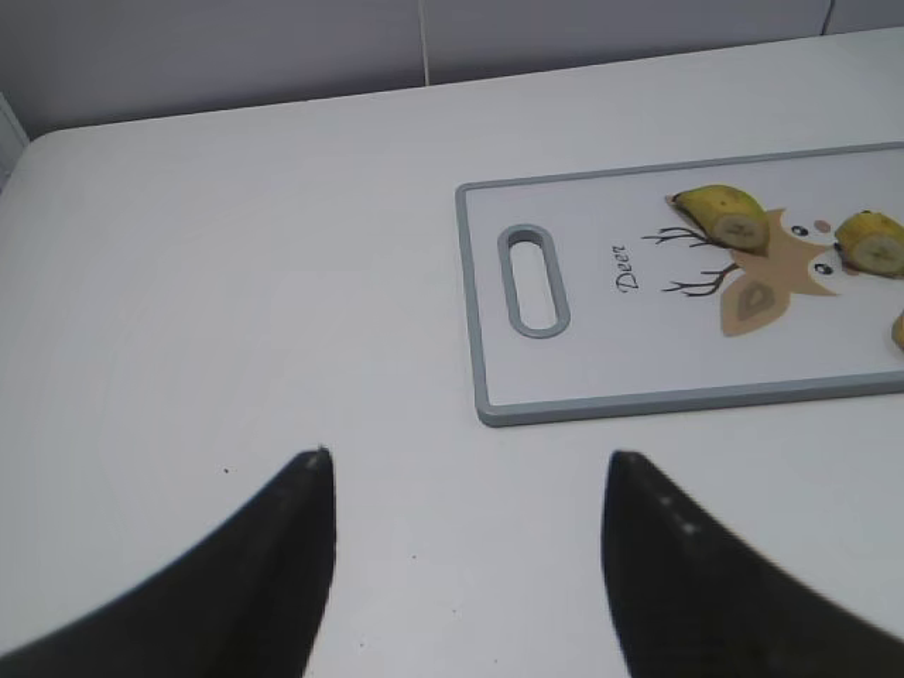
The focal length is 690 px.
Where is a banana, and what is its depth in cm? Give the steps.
Position in the image: (870, 239)
Edge pixels: (870, 212), (870, 271)
Size in pixels = 271 - 212 = 59 px
Actual size: about 3.9 cm
Distance from the camera = focal length * actual size / size in pixels = 690 * 3.9 / 59 = 45.6 cm
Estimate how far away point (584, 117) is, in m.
0.624
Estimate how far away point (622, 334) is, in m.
0.448
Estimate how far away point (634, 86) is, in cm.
65.1
